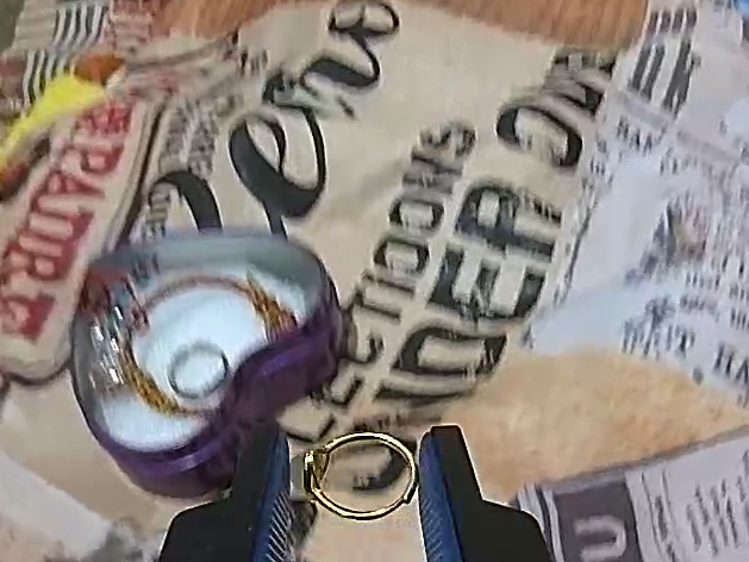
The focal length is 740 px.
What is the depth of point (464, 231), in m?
0.294
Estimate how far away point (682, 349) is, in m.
0.219
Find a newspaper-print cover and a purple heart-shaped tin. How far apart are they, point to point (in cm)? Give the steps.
Newspaper-print cover: at (722, 317), depth ≈ 22.6 cm
Purple heart-shaped tin: at (210, 341), depth ≈ 26.3 cm
Difference in the image plane ≈ 17.7 cm
Depth difference = 26.3 - 22.6 = 3.7 cm
Straight-line distance = √(difference in the image plane² + depth difference²) = √(17.7² + 3.7²) = 18.1 cm
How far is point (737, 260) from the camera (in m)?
0.242
